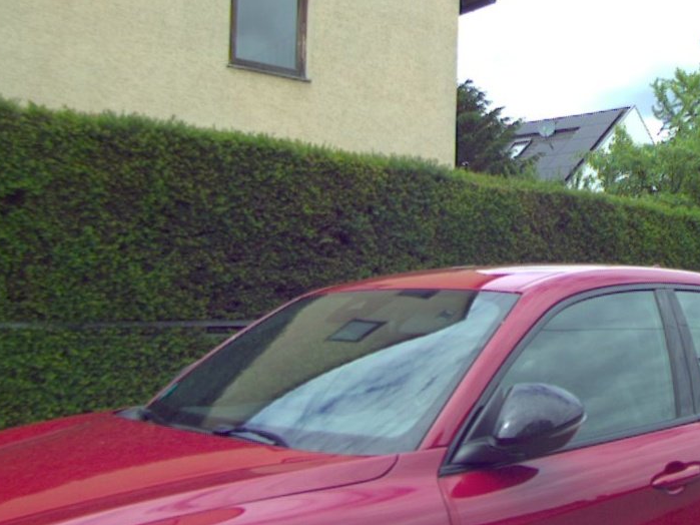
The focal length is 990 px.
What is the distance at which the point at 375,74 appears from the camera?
1469cm

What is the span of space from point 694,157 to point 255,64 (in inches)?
386

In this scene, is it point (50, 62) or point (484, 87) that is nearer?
point (50, 62)

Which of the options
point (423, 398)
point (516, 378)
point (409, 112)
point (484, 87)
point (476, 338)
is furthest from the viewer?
point (484, 87)

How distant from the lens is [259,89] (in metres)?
13.7

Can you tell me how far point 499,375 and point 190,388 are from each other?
1.16 m

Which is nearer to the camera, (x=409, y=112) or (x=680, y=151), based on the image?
(x=409, y=112)

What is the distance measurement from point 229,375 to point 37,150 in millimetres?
2531

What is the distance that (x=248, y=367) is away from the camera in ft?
12.4

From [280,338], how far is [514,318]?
126 centimetres

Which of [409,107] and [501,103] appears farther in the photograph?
[501,103]

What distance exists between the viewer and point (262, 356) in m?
3.82

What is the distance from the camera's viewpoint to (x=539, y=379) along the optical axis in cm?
381

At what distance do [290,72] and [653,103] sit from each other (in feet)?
131

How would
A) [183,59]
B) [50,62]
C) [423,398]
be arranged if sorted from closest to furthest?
[423,398]
[50,62]
[183,59]

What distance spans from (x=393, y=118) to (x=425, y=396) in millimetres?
10879

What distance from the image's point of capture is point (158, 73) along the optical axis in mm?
12871

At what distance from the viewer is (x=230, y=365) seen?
3763mm

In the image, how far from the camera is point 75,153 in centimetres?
576

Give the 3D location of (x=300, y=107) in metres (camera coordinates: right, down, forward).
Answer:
(-0.66, -2.07, 13.99)

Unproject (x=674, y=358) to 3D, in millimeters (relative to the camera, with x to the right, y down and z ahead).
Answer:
(1064, 301, 3188)

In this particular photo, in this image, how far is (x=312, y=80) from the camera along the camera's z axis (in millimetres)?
14092

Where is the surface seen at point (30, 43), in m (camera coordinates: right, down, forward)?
(-3.73, -2.46, 12.03)
